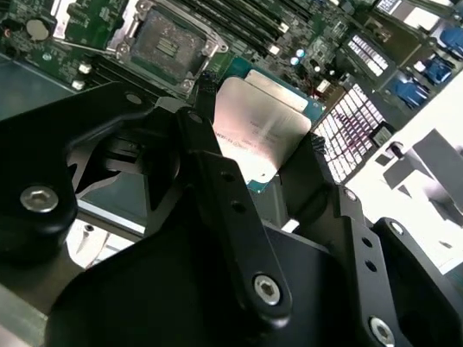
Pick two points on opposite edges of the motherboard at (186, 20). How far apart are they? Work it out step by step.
Physical size ≈ 33.1 cm
Opposite edges: (5, 20), (355, 20)
Size in pixels = 355 - 5 = 350 px
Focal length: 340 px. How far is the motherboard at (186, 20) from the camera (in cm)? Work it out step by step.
Depth = focal length · physical size / size in pixels = 340 · 33.1 / 350 = 32.2 cm
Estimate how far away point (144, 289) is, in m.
0.061
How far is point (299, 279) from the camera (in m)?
0.076
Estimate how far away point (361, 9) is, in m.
0.315
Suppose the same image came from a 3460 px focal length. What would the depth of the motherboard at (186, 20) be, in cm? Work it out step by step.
Depth = focal length · physical size / size in pixels = 3460 · 33.1 / 350 = 327.2 cm
